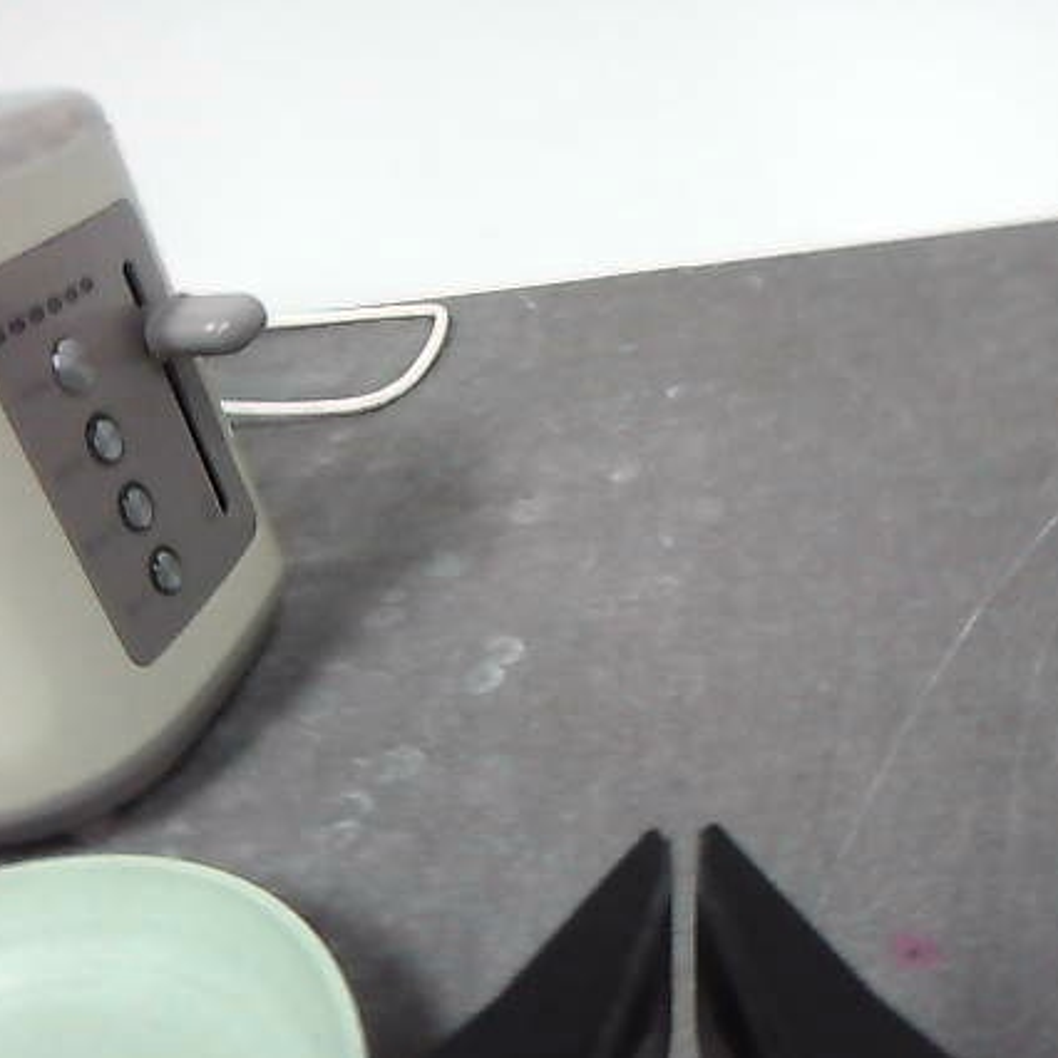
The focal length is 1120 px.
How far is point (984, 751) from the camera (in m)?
0.306
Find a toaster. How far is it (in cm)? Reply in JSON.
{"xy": [13, 572], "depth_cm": 28.3}
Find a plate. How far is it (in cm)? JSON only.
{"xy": [90, 1019], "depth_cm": 27.3}
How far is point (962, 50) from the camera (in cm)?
63.5
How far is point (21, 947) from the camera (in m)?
0.280
